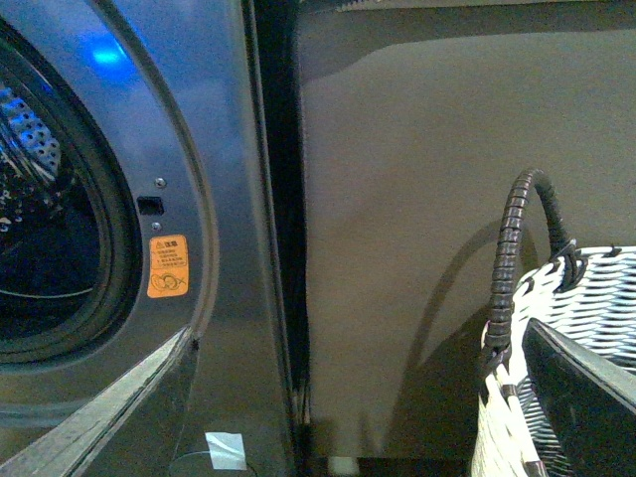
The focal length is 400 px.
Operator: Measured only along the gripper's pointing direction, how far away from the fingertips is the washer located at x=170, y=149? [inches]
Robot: About 7.7 in
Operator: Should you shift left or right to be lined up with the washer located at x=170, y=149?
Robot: Left
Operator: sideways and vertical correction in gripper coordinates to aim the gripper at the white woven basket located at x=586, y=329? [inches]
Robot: Right by 8.9 in, down by 6.6 in
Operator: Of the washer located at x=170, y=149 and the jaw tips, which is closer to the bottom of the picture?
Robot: The jaw tips
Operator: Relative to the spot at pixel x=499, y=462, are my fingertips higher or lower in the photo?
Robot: Higher
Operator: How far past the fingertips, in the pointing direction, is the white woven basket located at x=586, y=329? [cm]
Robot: About 18.5 cm
